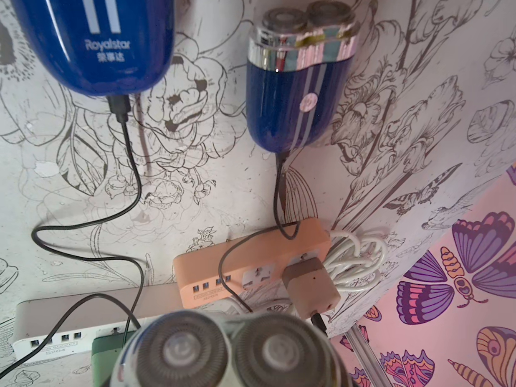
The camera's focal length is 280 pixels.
The white power strip is at a depth of 255 millimetres.
The blue shaver at 301,49 is at a depth of 131 millimetres.
To grasp the blue shaver at 301,49, the gripper must open about 53 millimetres.
